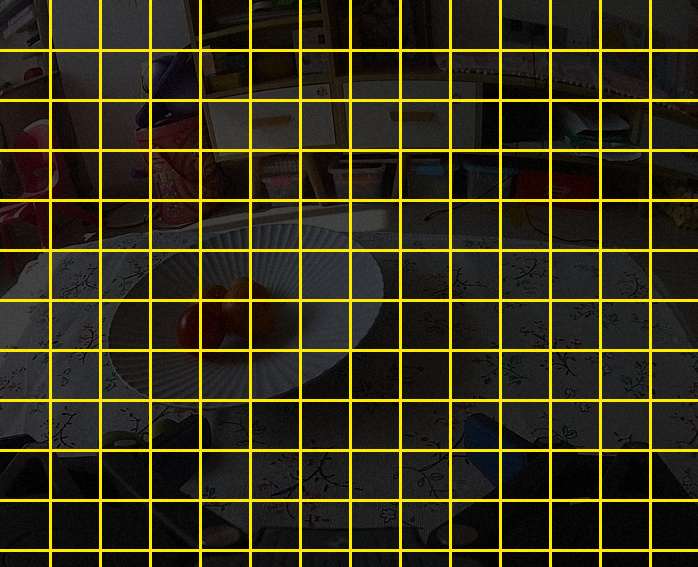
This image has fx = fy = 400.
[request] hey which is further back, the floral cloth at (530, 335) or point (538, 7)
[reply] point (538, 7)
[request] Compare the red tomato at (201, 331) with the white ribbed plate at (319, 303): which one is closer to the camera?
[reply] the red tomato
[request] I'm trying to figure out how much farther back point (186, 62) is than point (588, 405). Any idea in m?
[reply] about 0.771 m
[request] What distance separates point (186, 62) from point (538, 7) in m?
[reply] about 1.118 m
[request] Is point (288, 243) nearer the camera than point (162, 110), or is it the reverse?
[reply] point (288, 243)
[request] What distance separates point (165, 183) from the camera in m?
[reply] about 1.176 m
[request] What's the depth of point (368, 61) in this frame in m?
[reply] about 1.132 m
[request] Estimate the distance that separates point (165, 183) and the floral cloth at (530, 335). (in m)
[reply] about 1.203 m
